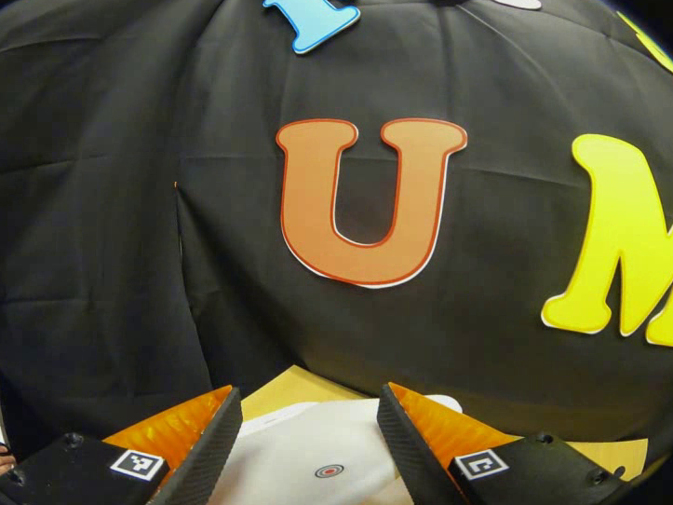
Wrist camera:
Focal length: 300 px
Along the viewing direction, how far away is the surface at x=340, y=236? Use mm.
453 mm
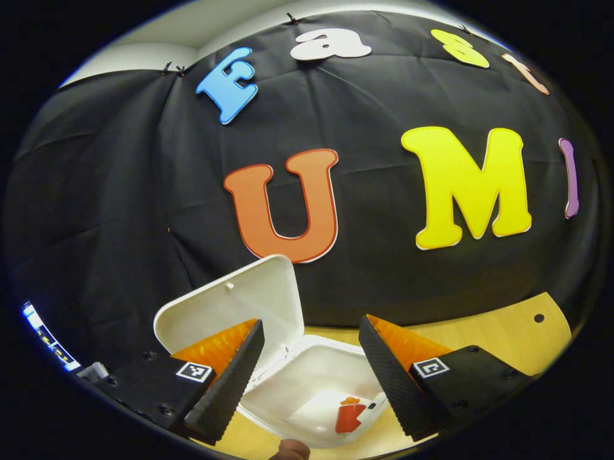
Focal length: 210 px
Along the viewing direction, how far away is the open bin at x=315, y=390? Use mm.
249 mm
